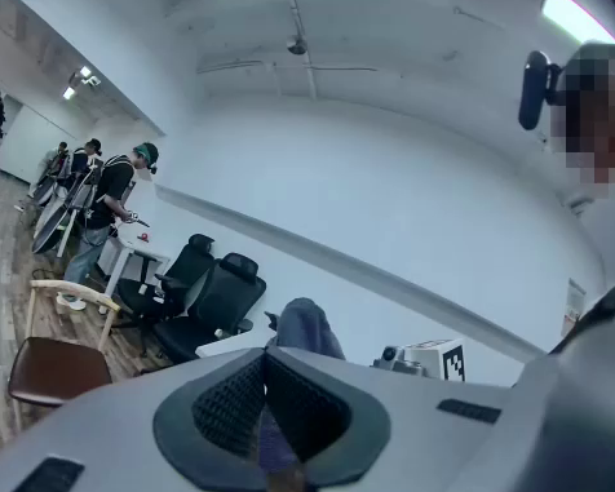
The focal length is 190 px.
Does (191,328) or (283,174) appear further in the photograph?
(283,174)

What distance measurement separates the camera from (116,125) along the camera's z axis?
2.563m

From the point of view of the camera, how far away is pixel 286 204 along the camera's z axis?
1.641 m

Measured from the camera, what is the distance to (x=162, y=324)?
0.998 m

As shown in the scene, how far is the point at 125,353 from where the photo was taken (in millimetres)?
966

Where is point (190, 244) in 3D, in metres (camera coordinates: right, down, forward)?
(-1.163, -0.024, 1.728)

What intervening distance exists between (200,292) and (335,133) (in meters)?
1.915

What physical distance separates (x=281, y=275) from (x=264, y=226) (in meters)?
0.462

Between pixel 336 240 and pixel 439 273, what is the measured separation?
0.819 metres

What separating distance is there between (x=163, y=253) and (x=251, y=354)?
224.2 centimetres

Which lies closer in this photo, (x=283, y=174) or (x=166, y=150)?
(x=283, y=174)

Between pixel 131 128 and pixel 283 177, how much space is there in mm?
3504

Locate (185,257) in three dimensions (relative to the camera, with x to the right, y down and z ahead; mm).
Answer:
(-1196, 107, 1679)

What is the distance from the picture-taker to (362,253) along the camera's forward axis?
1.471 meters

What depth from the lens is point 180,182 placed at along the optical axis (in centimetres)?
189.9

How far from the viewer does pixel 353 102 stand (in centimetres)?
188.6

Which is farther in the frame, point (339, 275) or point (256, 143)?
point (256, 143)

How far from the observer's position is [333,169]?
1677 millimetres

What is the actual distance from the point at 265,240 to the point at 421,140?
1.750 m

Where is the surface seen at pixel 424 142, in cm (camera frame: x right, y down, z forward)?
(111.8, -95.3, 166.0)

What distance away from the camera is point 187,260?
165.8cm
